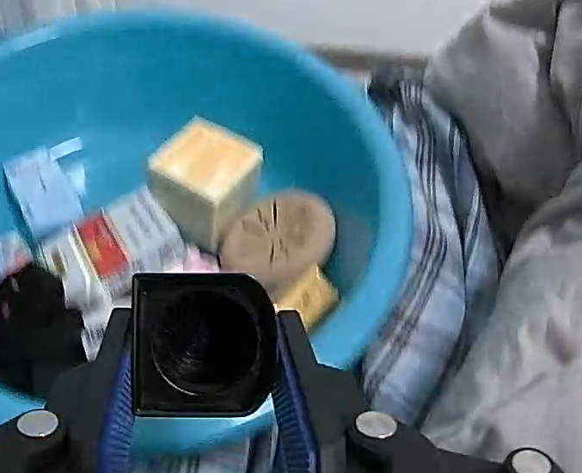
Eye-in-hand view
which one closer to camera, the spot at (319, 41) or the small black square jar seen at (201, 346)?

small black square jar seen at (201, 346)

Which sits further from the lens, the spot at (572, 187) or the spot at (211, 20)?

spot at (211, 20)

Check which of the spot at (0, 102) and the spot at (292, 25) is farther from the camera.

spot at (292, 25)

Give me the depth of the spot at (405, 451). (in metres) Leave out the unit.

0.074

